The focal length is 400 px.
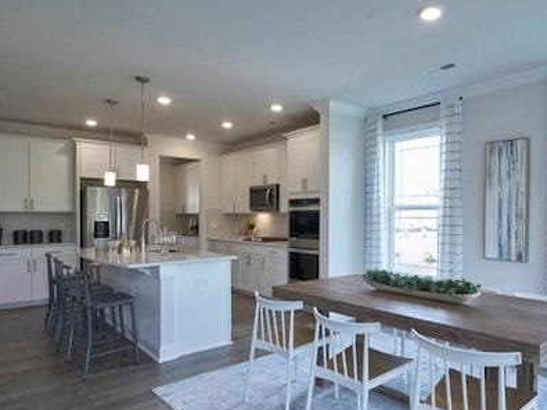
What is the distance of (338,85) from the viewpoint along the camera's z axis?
434 cm

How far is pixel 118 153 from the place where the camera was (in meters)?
6.85

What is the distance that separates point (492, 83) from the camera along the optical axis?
393 centimetres

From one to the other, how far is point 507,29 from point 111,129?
5.76 metres

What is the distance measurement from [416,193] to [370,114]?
47.9 inches

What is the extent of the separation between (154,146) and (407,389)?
5683 millimetres

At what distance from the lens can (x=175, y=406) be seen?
284 centimetres

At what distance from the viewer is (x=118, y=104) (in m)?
5.32

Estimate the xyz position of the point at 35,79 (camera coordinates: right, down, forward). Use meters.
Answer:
(-2.33, -1.24, 4.50)

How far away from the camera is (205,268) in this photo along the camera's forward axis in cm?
405

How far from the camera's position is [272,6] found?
2762 millimetres

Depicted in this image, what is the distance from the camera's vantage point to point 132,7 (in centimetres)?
289

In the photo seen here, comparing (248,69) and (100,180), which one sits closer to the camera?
(248,69)

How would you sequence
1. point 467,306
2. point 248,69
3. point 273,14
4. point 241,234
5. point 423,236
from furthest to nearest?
point 241,234 > point 423,236 > point 248,69 > point 273,14 > point 467,306

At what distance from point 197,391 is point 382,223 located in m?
3.03

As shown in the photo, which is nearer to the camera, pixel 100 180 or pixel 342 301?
pixel 342 301

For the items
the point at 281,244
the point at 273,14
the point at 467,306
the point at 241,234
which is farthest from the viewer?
the point at 241,234

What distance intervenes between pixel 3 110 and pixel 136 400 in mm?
4620

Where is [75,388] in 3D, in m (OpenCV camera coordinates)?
(-1.47, 1.40, 3.23)

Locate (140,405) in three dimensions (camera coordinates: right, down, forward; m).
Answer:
(-0.91, 1.40, 2.90)

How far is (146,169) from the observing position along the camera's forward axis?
4.54 metres

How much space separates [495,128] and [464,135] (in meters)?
0.33

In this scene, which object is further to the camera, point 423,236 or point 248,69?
point 423,236
